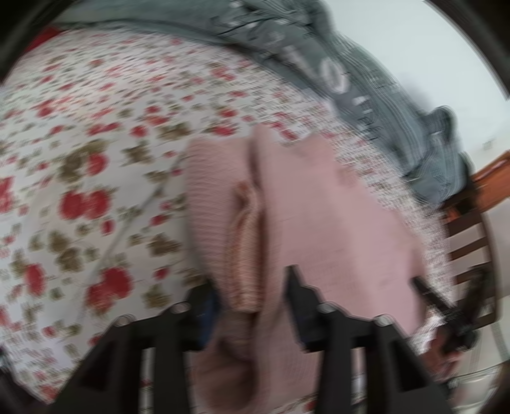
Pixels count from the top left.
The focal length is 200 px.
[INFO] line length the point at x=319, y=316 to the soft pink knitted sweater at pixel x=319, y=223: 10.1 centimeters
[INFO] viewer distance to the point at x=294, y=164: 19.3 centimeters
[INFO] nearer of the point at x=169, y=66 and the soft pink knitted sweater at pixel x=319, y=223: The soft pink knitted sweater at pixel x=319, y=223
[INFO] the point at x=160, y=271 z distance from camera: 11.1 centimeters
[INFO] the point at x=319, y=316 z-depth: 7.1 centimeters
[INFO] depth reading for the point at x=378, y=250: 20.5 centimeters
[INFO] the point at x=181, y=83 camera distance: 19.1 centimeters
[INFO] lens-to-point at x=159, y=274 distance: 11.0 centimeters
